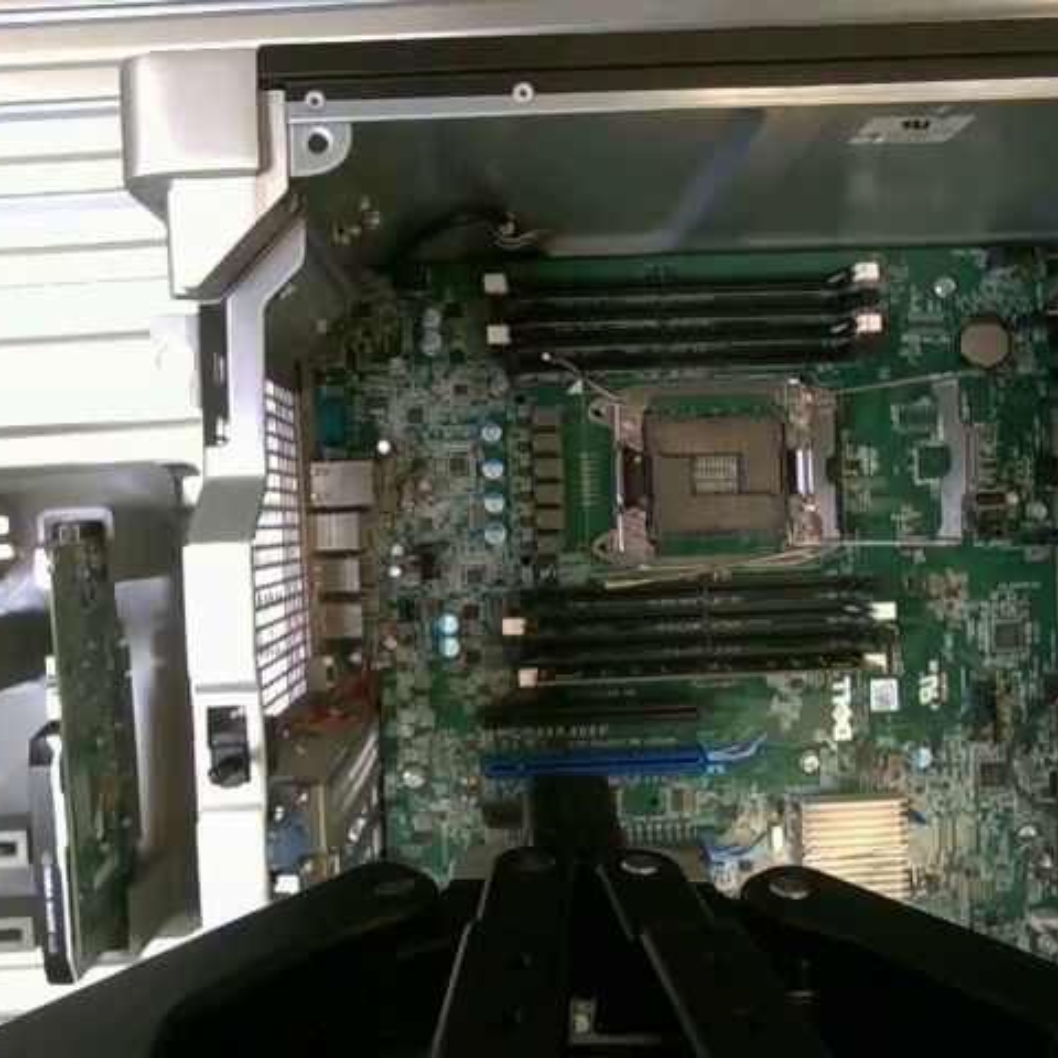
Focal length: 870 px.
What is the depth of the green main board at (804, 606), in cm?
35.9
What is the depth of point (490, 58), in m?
0.205
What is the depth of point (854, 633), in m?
0.350
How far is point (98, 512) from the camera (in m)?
0.335
